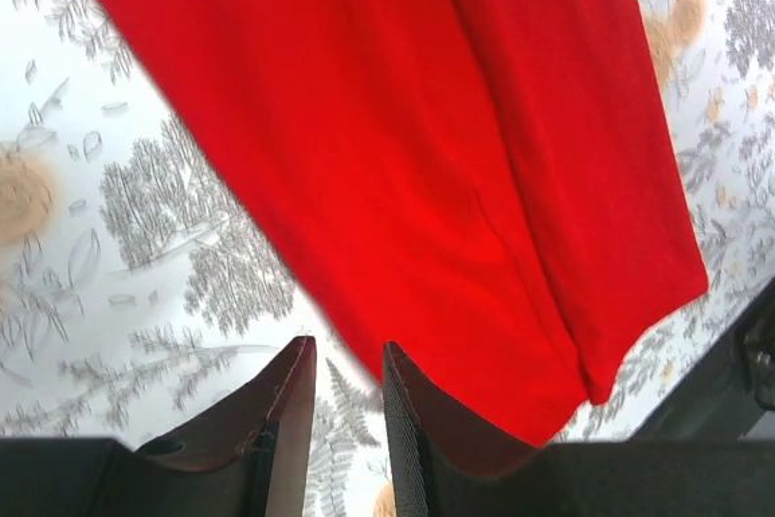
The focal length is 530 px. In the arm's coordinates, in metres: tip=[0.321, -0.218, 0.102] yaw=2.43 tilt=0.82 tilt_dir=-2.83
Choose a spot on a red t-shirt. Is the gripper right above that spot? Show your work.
Red t-shirt: pixel (438, 133)
Where the gripper would land: (249, 295)
Offset right in the image: about 0.089 m
Offset up in the image: about 0.069 m
Image right, in the arm's axes = (cos(yaw), sin(yaw)) = (cos(2.43), sin(2.43)) = (-0.757, 0.653)
Image up, in the arm's axes = (-sin(yaw), cos(yaw)) = (-0.653, -0.757)
Move = offset right * image right + offset up * image up = 0.089 * (-0.757, 0.653) + 0.069 * (-0.653, -0.757) = (-0.112, 0.006) m
New position = tip + move = (0.321, -0.218) + (-0.112, 0.006) = (0.209, -0.212) m
Distance to move = sqrt((-0.112)^2 + 0.006^2) = 0.112 m
Lined up (within 0.02 m)? 0.112 >= 0.02, so no
